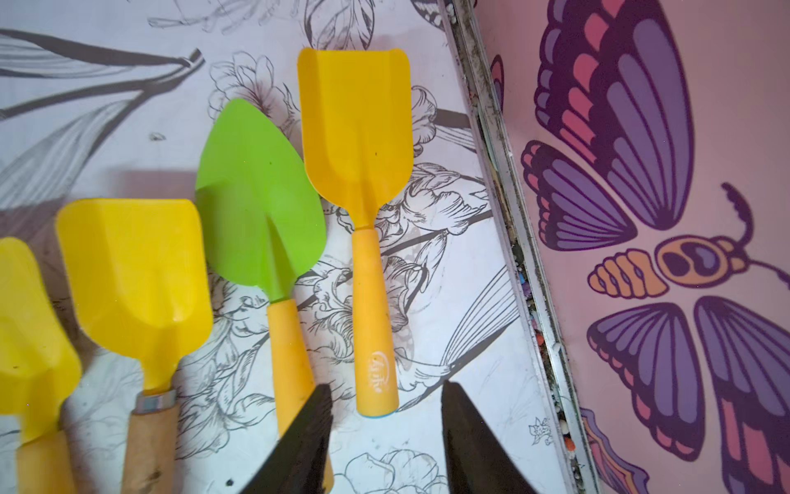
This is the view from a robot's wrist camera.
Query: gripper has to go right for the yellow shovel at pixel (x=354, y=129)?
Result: Nope.
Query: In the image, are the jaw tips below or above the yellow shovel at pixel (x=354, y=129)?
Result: Below.
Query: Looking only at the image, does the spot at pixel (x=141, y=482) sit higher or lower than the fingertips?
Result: Lower.
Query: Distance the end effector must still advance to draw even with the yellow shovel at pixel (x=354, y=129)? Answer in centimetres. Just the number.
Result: 12.3
